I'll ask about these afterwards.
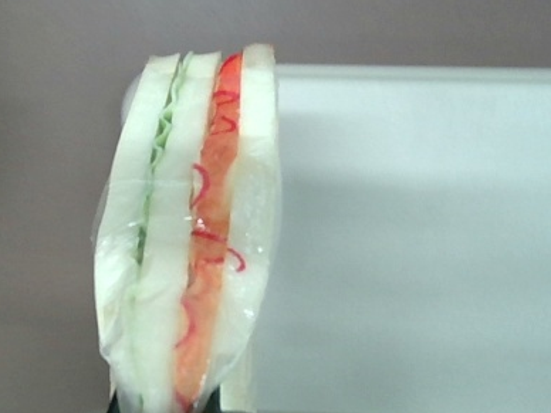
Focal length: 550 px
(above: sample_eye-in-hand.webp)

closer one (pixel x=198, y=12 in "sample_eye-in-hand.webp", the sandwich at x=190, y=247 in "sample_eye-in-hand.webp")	The sandwich at x=190, y=247 in "sample_eye-in-hand.webp".
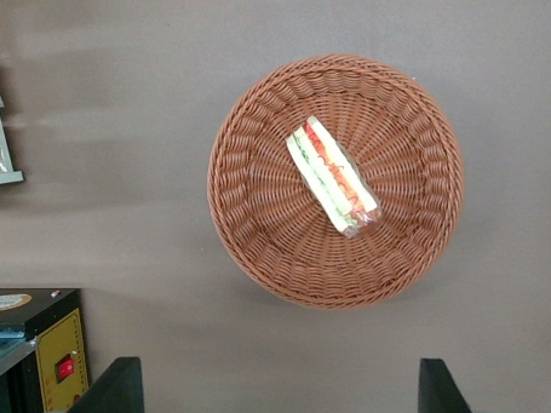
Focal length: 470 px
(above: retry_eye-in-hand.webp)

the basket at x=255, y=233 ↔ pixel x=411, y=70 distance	273 millimeters.
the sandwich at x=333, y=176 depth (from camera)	489 millimeters.
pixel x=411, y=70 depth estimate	554 millimeters.
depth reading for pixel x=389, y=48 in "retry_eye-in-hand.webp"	553 millimeters.
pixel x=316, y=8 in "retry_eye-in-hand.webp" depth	556 millimeters.
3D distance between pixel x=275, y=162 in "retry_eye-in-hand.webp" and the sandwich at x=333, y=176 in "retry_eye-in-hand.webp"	111 millimeters.
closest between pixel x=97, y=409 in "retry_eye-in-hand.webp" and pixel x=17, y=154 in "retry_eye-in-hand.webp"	Pixel x=97, y=409 in "retry_eye-in-hand.webp".
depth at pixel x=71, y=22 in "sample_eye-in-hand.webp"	336 millimeters.
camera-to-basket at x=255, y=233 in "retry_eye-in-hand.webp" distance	589 millimeters.
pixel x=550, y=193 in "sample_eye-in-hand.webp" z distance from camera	372 millimeters.
